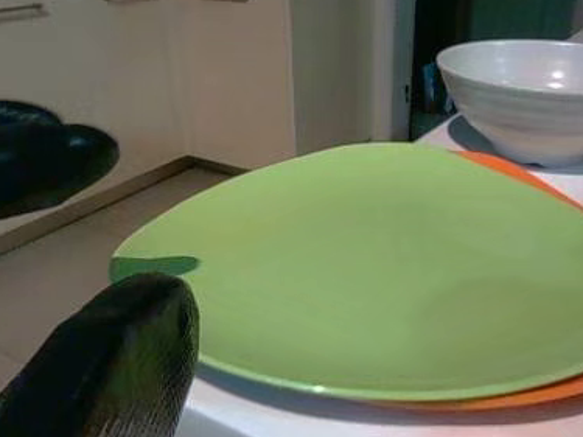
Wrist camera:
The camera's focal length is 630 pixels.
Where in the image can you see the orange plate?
(544, 389)
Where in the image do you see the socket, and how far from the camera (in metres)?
I can't see the socket here.
